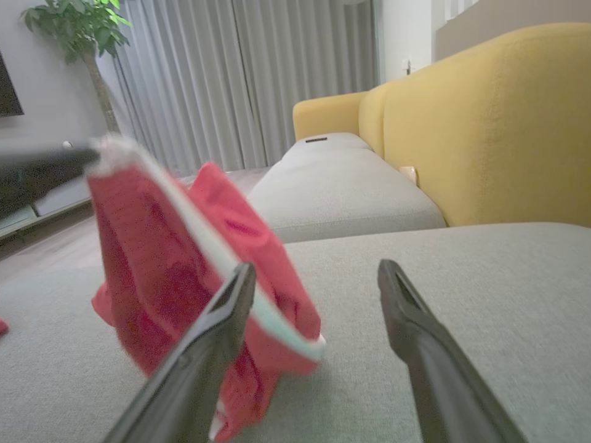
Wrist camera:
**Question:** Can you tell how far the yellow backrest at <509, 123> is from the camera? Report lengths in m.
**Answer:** 0.546 m

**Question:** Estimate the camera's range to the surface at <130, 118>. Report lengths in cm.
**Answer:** 401.5 cm

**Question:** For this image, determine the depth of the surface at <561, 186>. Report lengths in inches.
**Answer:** 22.2 in

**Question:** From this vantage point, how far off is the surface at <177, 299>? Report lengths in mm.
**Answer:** 178 mm

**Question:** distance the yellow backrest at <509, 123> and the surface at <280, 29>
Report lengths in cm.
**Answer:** 364.5 cm

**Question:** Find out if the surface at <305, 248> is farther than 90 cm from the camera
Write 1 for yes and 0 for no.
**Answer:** 0

